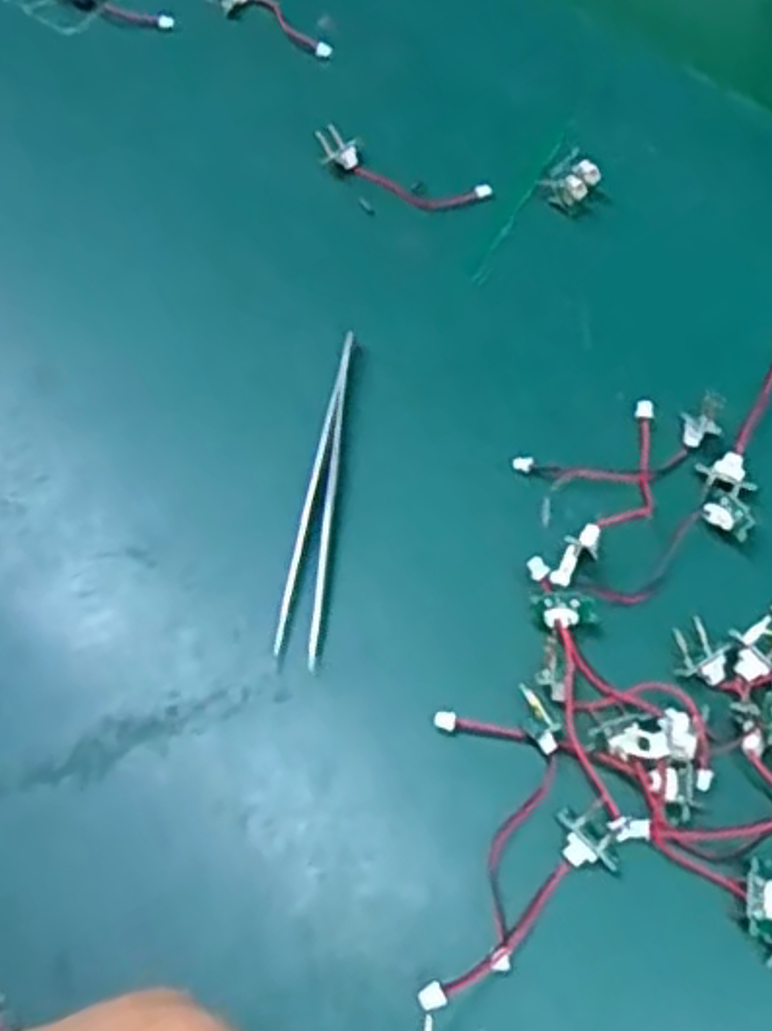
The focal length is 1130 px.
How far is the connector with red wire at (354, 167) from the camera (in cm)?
38.2
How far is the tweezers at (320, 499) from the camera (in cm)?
31.7
